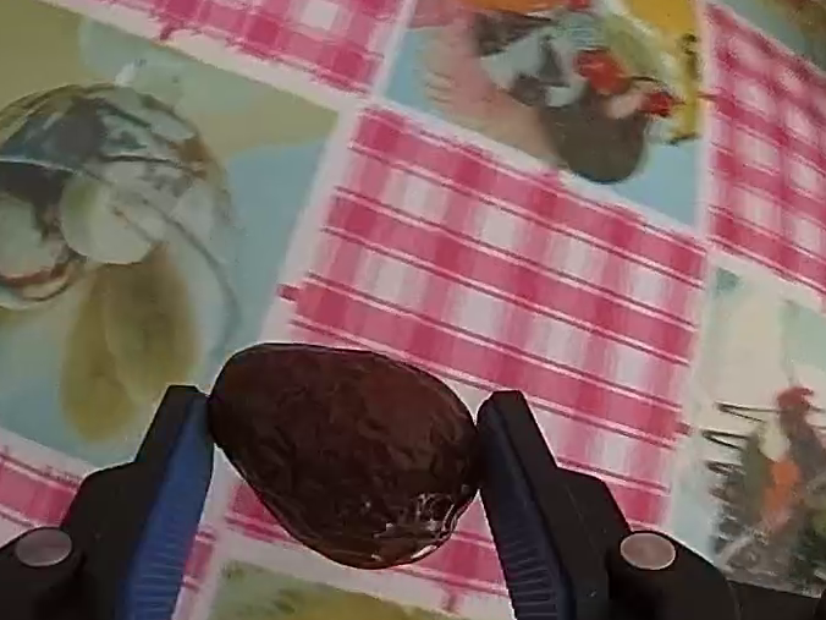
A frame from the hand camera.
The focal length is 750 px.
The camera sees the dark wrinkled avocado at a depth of four inches.
